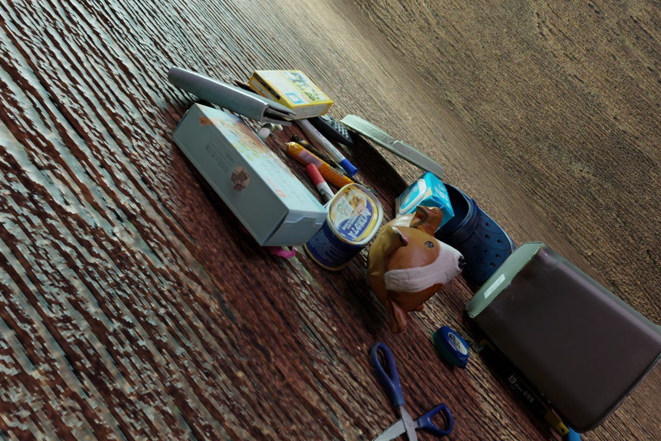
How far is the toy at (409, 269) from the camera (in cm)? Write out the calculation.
Opposite edges: (382, 227), (422, 310)
True size ≈ 11.2 cm
Apparent size = √((422 − 382)² + (310 − 227)²) = 92 px
Focal length ≈ 560 px
Distance from the camera = focal length × true size ÷ apparent size = 560 × 11.2 ÷ 92 = 68.2 cm
